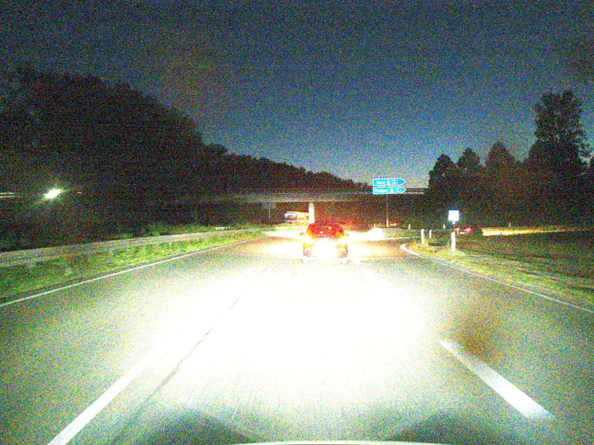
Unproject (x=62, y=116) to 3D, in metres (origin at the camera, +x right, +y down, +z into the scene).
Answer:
(-25.33, -10.90, 65.76)

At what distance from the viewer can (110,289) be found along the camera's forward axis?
13.0 m

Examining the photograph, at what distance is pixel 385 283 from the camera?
15151 millimetres

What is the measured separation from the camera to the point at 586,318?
991 centimetres

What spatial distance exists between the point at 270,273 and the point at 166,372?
37.6ft

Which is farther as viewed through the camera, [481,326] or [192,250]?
[192,250]

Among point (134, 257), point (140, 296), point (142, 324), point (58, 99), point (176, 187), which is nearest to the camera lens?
point (142, 324)

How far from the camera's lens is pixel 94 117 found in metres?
60.5

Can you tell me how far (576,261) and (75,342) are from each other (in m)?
22.5

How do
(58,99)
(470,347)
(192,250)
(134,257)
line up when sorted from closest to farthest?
1. (470,347)
2. (134,257)
3. (192,250)
4. (58,99)

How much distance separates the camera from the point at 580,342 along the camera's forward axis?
7833 millimetres

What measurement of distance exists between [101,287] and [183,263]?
7756 mm

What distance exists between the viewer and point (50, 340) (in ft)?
25.0

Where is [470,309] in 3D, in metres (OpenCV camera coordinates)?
(3.18, 1.52, 10.88)

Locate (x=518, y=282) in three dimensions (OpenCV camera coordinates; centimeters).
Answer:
(589, 152, 1574)

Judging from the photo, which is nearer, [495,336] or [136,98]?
[495,336]

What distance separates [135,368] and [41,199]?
253 feet

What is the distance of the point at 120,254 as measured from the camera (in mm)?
21742

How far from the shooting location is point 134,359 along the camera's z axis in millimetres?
6628

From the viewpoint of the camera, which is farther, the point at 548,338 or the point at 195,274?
the point at 195,274

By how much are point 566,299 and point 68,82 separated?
6518 cm

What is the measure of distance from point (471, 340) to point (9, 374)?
5.51 m

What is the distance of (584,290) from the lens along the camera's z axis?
12576mm
